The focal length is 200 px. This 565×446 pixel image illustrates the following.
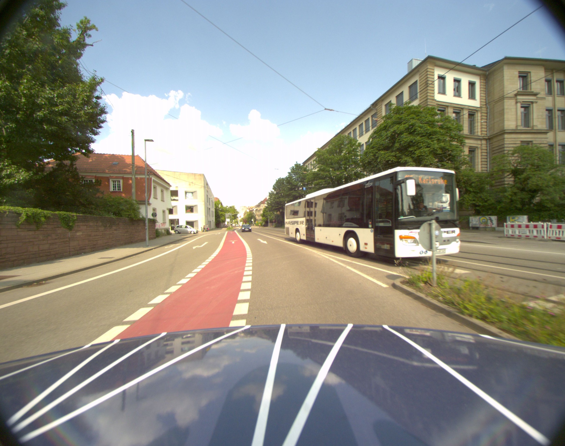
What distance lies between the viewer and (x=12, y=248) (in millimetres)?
8274

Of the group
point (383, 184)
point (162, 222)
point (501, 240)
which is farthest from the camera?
point (162, 222)

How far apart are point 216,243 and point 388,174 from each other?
51.0ft

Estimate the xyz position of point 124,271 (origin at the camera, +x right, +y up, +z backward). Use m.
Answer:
(-6.64, -1.95, -8.29)

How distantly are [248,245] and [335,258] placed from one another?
26.6 feet

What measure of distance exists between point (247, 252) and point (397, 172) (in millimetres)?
8886

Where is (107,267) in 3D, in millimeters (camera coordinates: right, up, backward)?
(-8457, -2015, -9541)

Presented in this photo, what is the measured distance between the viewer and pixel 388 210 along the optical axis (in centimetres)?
930

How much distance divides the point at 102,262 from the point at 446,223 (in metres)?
14.8

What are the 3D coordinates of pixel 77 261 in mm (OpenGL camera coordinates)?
(-10779, -1869, -10396)

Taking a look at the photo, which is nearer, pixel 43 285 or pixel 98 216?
pixel 43 285

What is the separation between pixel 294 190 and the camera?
44225 mm

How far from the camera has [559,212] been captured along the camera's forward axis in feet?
51.7

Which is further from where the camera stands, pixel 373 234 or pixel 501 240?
pixel 501 240

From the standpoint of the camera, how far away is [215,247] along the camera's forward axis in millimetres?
15105

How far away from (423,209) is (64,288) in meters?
12.2

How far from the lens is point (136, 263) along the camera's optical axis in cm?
1017

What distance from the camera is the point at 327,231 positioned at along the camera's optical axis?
9.84m

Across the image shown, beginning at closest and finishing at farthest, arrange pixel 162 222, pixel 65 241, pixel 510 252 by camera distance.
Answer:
pixel 510 252 → pixel 65 241 → pixel 162 222

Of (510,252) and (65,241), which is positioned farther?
(65,241)

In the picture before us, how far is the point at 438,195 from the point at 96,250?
19.0 m

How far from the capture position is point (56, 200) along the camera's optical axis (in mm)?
12789

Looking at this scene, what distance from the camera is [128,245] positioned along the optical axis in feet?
56.9
